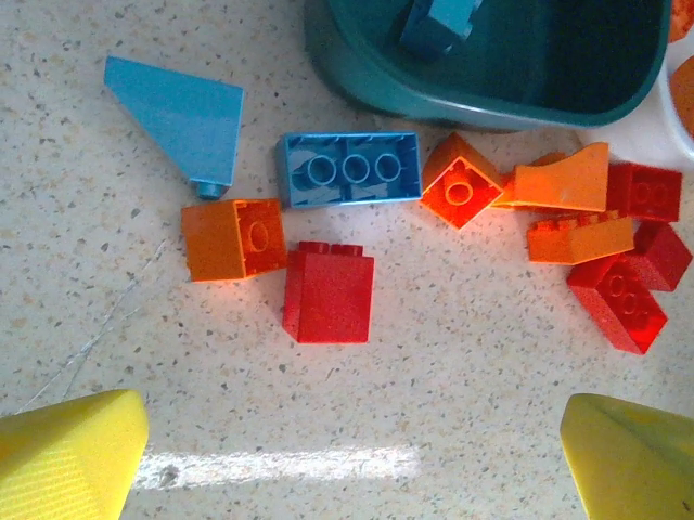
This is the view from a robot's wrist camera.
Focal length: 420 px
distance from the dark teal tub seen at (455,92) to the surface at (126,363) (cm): 17
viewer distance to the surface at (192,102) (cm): 16
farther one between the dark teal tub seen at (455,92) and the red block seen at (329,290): red block
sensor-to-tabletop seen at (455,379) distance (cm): 24
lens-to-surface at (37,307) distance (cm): 17
